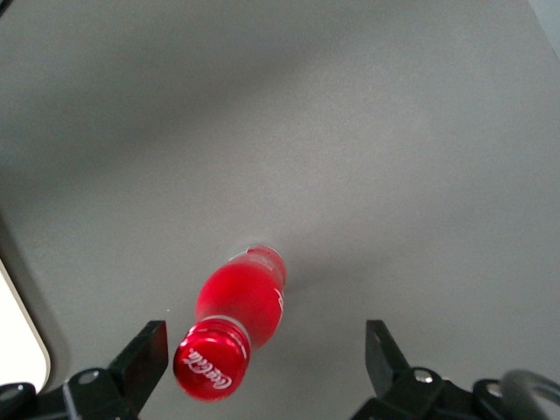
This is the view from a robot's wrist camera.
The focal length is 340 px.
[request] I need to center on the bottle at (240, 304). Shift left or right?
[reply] left
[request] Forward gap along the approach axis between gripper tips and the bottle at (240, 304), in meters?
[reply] approximately 0.007 m
